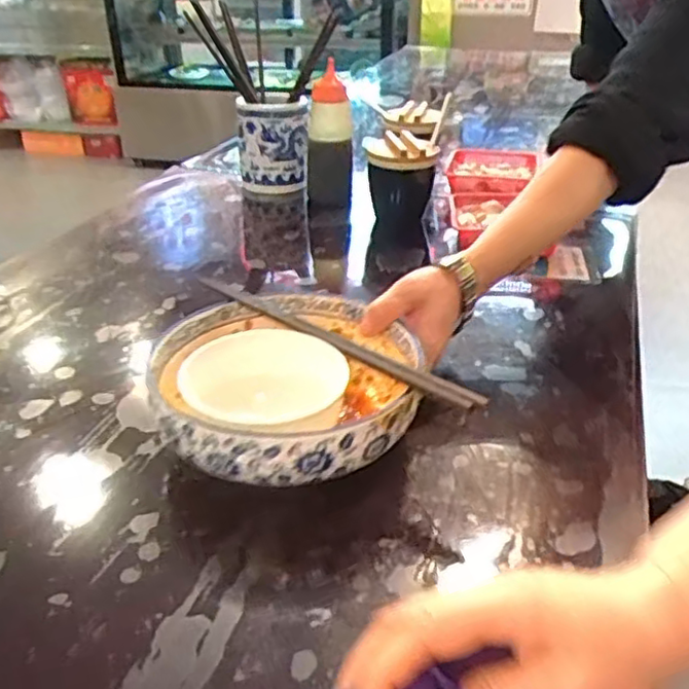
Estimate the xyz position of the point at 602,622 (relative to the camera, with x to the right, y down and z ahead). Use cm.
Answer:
(10.1, 10.9, 26.9)

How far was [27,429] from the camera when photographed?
1.671 feet

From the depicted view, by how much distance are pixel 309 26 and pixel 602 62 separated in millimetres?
1619

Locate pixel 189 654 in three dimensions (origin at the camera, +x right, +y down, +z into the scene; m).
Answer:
(-0.081, 0.163, 0.359)

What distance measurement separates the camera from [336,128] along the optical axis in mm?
934

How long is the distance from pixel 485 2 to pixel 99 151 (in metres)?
1.50

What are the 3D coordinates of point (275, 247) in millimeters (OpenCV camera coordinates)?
(-102, -143, 1004)

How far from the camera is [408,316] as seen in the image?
1.747 ft

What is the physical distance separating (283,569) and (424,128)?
685mm

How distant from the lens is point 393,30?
102.86 inches

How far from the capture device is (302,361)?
0.48m

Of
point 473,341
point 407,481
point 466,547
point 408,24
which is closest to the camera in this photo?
point 466,547

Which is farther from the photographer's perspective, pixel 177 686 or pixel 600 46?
pixel 600 46

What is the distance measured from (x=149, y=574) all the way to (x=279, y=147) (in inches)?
24.17

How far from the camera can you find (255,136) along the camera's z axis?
2.791ft

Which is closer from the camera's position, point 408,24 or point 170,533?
point 170,533

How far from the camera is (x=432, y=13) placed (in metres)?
2.68

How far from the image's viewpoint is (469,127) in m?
1.27

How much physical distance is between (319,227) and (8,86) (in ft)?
4.67

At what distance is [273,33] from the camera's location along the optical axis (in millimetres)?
2296

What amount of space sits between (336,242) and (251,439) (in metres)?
0.69

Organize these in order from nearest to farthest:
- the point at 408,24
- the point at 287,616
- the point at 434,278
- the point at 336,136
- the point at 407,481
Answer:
the point at 287,616
the point at 407,481
the point at 434,278
the point at 336,136
the point at 408,24

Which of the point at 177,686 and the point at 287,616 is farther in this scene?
the point at 287,616
